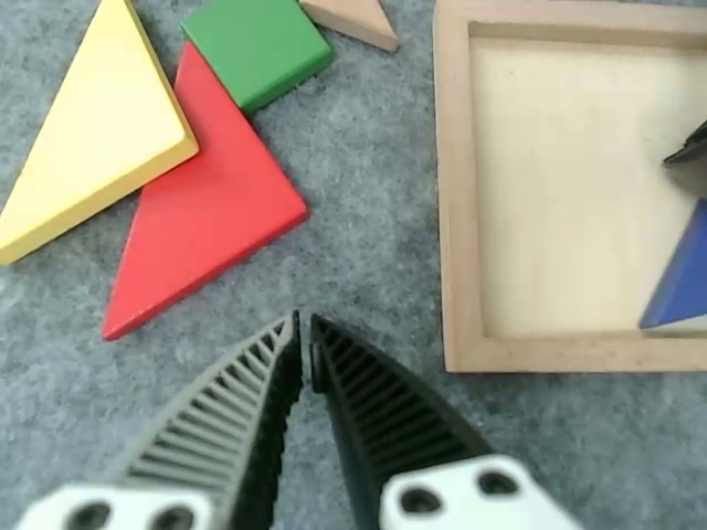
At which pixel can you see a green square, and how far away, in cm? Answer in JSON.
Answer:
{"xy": [256, 45], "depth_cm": 15.6}

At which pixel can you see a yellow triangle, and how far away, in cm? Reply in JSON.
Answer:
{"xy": [95, 133], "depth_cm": 14.1}

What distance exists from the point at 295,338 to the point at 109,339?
0.185 ft

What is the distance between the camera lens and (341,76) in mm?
166

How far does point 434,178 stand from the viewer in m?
0.16

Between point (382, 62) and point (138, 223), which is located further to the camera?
point (382, 62)

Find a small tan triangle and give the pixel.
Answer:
[354,17]

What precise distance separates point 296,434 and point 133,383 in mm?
49

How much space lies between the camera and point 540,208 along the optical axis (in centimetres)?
16.1

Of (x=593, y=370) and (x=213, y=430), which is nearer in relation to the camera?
(x=213, y=430)

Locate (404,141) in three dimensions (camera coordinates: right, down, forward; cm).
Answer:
(1.7, -4.1, 16.2)

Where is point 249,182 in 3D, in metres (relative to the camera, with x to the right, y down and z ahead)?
(-0.030, -0.025, 0.149)

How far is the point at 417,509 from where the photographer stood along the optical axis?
0.07 meters

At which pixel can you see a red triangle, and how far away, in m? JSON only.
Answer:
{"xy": [206, 210], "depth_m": 0.146}

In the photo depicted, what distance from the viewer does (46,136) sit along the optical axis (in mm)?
144

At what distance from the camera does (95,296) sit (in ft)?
0.48

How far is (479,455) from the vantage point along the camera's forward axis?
0.08m

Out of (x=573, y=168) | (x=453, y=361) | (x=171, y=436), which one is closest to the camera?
(x=171, y=436)

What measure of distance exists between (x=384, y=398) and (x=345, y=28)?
0.13 m

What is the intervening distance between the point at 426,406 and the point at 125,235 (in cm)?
10.5

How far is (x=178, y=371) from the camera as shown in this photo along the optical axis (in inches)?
5.67
